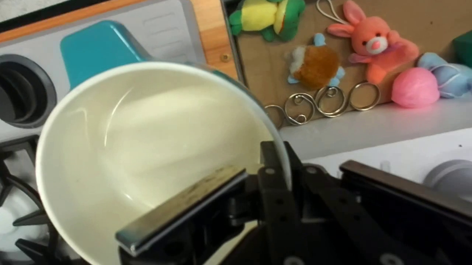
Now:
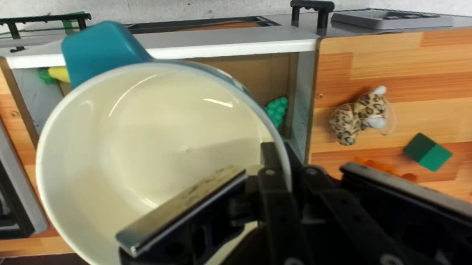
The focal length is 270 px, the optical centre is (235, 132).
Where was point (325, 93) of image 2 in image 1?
out of view
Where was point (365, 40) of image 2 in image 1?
out of view
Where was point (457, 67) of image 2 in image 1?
out of view
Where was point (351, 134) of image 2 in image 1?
out of view
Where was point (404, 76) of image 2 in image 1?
out of view
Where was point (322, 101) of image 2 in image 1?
out of view
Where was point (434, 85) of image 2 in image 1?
out of view
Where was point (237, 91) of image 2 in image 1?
moved
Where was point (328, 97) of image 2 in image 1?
out of view
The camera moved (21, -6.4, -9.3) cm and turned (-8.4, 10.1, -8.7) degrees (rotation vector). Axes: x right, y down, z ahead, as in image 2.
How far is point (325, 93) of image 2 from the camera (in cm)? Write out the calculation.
Match in image 1: out of view, so can't triangulate
Estimated depth ≈ 29.1 cm
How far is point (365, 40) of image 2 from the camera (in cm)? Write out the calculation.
Match in image 1: out of view, so can't triangulate
Estimated depth ≈ 26.9 cm
